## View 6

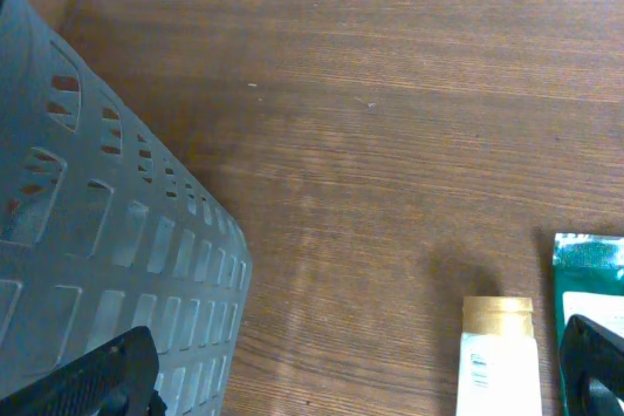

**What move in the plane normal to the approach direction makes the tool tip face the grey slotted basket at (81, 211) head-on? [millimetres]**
93 mm left / 15 mm up

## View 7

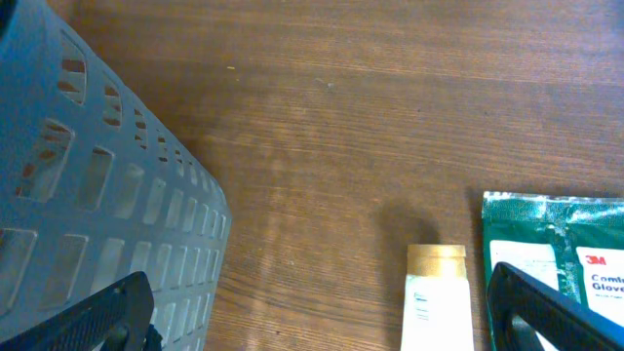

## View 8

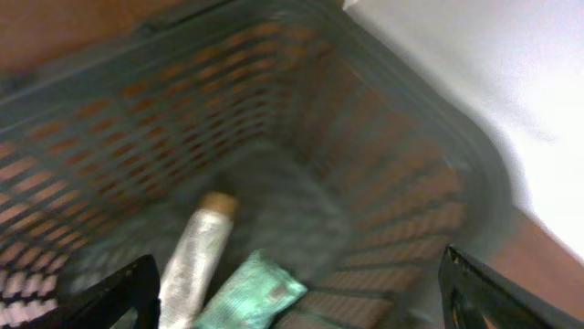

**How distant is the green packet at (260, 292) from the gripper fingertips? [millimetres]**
286 mm

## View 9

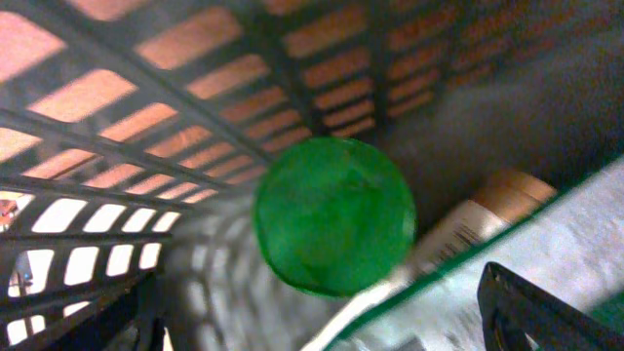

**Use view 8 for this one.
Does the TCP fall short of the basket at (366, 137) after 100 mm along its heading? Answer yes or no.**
Yes

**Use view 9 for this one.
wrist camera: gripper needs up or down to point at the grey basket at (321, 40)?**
Up

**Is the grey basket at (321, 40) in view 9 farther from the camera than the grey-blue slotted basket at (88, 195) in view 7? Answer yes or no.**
No

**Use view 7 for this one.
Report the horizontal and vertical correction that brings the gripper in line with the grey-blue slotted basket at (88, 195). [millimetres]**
96 mm left / 6 mm up

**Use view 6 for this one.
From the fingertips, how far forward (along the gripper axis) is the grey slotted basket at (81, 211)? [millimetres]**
47 mm

